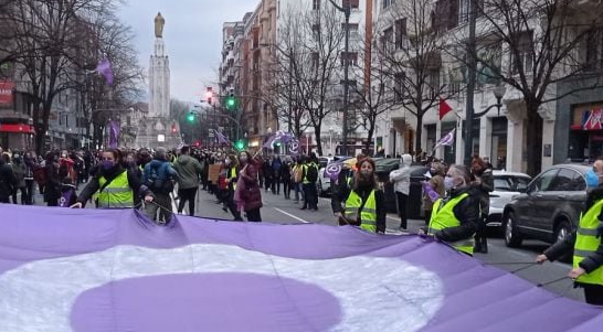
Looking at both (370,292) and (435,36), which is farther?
(435,36)

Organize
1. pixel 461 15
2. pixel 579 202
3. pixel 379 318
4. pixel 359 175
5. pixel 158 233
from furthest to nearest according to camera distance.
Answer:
pixel 461 15, pixel 579 202, pixel 359 175, pixel 158 233, pixel 379 318

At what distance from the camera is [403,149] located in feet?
189

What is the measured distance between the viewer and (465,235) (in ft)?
28.2

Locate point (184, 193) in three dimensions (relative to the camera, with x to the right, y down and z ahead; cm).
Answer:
(-276, 65, 2016)

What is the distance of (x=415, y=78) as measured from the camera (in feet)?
141

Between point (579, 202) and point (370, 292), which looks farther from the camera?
point (579, 202)

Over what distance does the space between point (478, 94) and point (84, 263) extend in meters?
37.0

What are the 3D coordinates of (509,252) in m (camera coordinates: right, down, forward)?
(4.06, 1.72, 17.57)

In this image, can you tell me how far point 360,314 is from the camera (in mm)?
6559

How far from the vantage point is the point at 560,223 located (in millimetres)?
16382

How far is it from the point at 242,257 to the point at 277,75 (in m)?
57.0

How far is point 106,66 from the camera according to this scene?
41585 mm

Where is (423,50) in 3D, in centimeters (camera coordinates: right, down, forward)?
(540, -520, 4000)

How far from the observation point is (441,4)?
1579 inches

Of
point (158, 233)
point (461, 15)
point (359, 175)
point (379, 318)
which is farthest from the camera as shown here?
point (461, 15)

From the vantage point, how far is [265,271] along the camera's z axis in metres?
7.62

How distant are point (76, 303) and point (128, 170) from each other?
6.19m

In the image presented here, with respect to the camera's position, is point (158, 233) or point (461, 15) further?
point (461, 15)

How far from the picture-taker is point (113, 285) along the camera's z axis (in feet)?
23.4

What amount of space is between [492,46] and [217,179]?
10050 millimetres

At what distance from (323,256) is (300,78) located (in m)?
49.0

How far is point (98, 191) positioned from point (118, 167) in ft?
1.58
